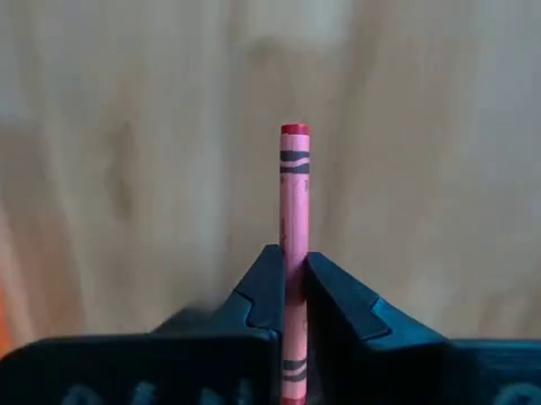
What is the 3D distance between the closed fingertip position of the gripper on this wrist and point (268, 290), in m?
0.034

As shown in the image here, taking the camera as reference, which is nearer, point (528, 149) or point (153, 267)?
point (528, 149)

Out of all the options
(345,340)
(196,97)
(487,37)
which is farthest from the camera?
(196,97)

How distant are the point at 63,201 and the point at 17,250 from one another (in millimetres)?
55

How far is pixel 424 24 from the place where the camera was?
12.1 centimetres

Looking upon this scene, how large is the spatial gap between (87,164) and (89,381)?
0.531 ft

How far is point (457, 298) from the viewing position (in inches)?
6.13

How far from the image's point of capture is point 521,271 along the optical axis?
0.144 metres

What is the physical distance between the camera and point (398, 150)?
13.9cm

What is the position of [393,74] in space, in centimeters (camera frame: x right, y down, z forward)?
(4.4, -4.5, 12.9)

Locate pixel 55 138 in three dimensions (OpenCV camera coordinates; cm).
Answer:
(-10.5, -3.1, 17.6)

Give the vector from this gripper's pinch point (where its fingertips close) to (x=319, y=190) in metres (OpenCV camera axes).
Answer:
(0.011, -0.024, 0.043)

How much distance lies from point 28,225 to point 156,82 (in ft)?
0.395

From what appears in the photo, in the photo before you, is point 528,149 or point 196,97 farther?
point 196,97

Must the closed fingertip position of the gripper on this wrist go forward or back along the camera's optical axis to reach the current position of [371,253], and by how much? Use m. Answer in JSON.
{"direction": "forward", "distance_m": 0.049}

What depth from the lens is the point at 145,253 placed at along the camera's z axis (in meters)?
0.190

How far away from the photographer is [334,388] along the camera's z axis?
74mm

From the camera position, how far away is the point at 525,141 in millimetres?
127

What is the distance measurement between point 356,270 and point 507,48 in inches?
3.93

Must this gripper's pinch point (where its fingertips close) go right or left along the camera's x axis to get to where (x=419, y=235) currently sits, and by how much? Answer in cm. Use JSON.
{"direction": "right", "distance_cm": 5.1}

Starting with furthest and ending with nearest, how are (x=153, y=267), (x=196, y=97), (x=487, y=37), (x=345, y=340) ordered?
1. (x=153, y=267)
2. (x=196, y=97)
3. (x=487, y=37)
4. (x=345, y=340)

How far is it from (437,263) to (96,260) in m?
0.173

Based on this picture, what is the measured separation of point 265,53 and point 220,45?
0.060 ft

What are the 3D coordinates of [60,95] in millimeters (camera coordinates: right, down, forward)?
(-97, -50, 166)

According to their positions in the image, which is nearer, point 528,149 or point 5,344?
point 528,149

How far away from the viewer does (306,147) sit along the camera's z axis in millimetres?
109

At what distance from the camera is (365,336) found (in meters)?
0.061
